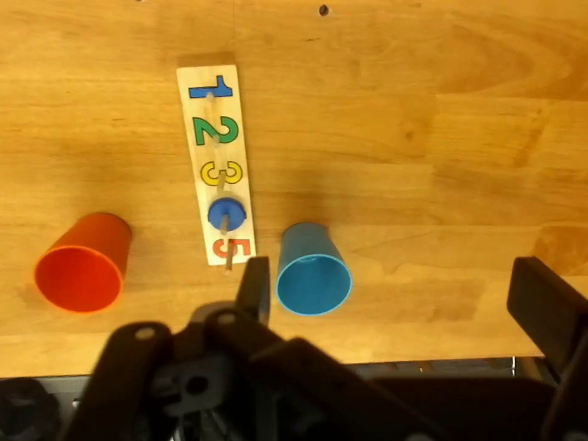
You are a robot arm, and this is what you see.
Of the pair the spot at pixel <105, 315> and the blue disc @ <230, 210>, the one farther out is the spot at pixel <105, 315>.
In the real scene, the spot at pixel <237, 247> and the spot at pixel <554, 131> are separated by 14 inches, point to point.
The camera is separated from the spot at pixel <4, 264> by 20 inches.
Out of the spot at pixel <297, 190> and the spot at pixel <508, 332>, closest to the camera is the spot at pixel <297, 190>.
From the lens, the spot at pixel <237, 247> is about 20 inches away.
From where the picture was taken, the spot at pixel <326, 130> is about 18 inches away.
